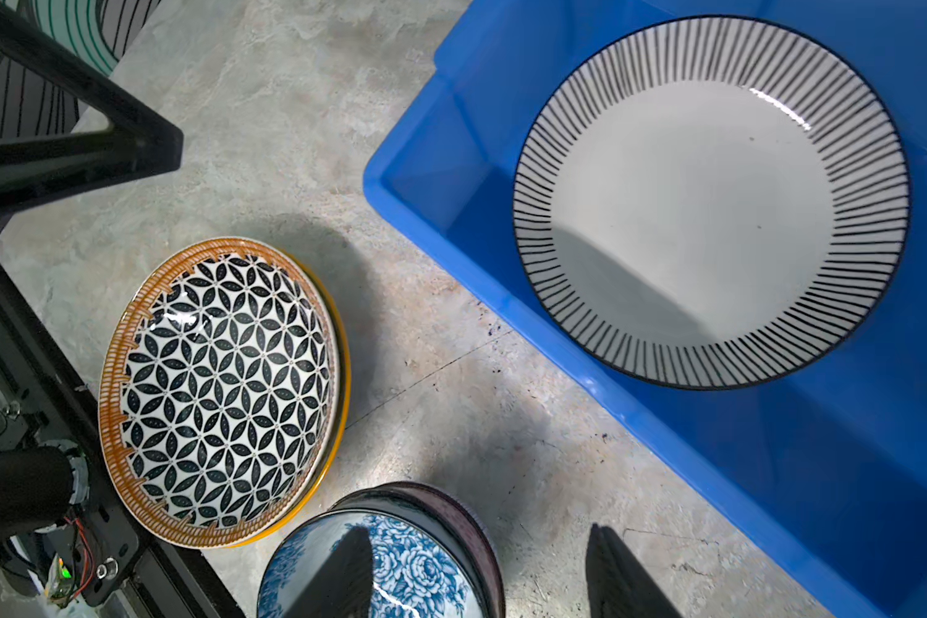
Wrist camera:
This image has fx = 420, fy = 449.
1. Hit the blue bin at pixel 877,466 sideways toward the farthest side edge of the frame. Which way is that, right or left?
left
2. Which border of the image, right or left, is farther from the blue bin at pixel 877,466?
left
